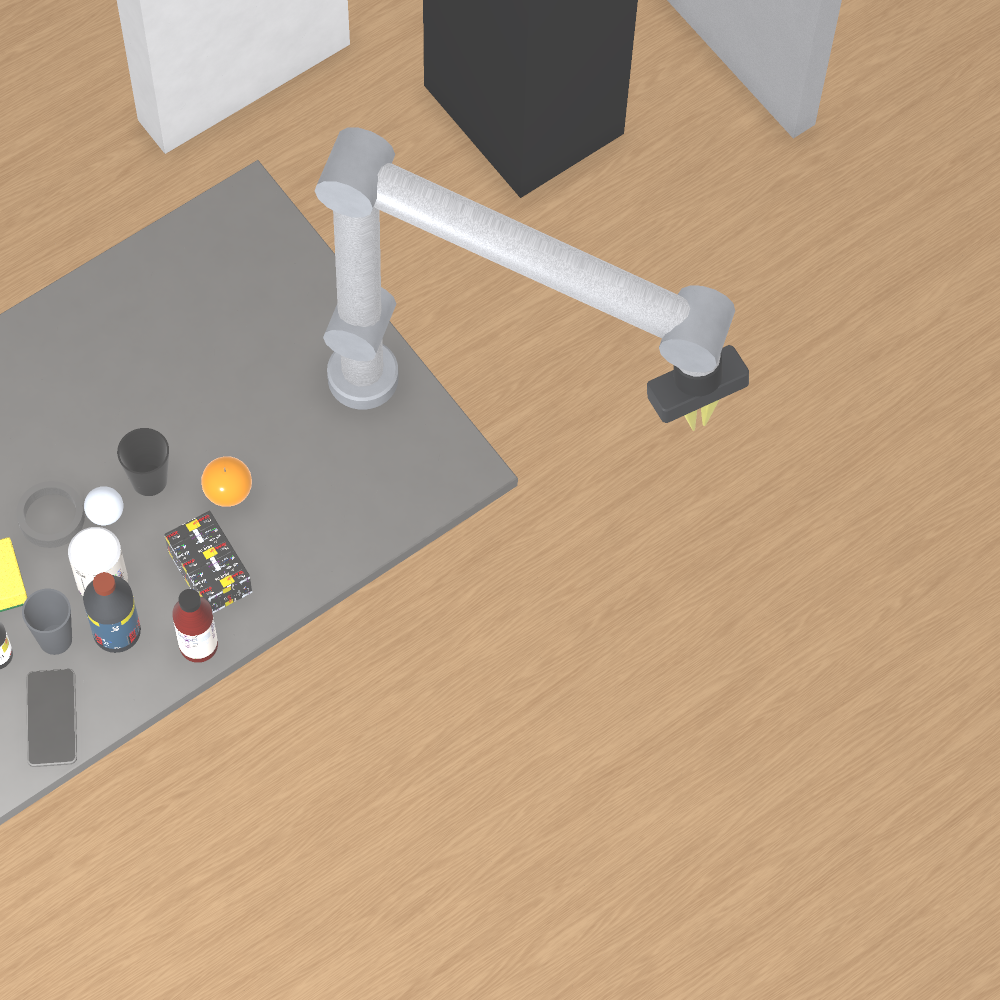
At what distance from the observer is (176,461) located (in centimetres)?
417.2

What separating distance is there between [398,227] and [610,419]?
56.4 centimetres

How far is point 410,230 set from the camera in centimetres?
534.9

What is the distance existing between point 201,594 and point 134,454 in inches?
10.05

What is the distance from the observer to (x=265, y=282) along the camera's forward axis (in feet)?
14.125

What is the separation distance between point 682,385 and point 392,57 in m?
1.844

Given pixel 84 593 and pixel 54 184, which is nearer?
pixel 84 593

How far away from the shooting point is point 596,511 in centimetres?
510.3

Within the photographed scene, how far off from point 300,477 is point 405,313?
115.7 centimetres

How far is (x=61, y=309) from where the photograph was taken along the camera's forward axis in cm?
427.9

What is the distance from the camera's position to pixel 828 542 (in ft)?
16.681

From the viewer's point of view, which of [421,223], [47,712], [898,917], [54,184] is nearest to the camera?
[421,223]

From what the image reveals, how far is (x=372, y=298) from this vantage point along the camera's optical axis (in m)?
3.967

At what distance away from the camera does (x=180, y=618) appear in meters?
3.923

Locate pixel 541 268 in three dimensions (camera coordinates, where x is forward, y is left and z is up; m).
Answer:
(3.734, -0.055, 0.305)

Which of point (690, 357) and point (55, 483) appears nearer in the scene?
point (690, 357)

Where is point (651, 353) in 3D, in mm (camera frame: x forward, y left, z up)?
(5244, -281, 271)
